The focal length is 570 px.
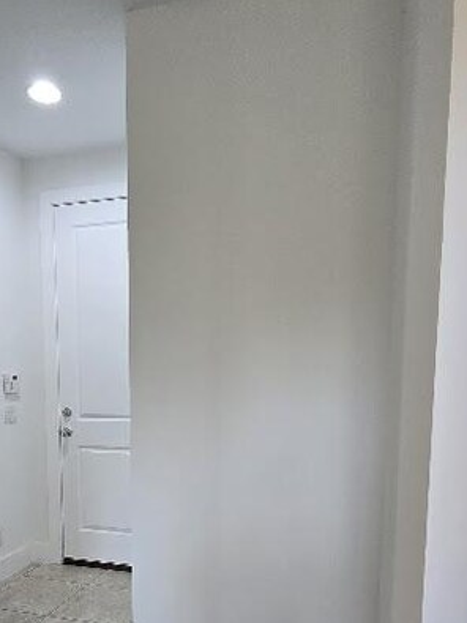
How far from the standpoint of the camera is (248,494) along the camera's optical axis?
2038mm

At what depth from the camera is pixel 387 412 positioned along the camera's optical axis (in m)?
1.90

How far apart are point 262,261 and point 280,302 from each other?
0.16m

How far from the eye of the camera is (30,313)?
11.8 ft

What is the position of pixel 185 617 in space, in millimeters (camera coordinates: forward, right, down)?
(2035, -186, 1208)

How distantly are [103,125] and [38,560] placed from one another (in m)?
2.62

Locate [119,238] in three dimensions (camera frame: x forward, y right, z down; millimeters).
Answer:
(3531, -690, -386)

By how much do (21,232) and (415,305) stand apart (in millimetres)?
3030

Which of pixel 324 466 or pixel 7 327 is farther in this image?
pixel 7 327

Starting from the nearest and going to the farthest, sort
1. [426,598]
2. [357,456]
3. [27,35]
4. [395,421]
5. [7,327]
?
[426,598], [395,421], [357,456], [27,35], [7,327]

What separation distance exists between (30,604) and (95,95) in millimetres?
2579

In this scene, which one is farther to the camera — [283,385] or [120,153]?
[120,153]

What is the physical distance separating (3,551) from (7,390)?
3.18 ft

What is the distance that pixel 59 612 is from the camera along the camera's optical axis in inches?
104

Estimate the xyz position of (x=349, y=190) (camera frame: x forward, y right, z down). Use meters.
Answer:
(2.09, 0.38, -0.37)

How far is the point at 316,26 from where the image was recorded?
7.11 feet

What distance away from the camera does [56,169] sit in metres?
3.68

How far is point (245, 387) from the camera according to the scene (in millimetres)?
2087

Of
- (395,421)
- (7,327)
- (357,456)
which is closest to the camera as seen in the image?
(395,421)

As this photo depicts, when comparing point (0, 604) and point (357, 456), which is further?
point (0, 604)

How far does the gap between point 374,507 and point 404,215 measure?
3.19ft

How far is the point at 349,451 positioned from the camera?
199 centimetres

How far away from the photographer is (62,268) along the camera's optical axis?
143 inches
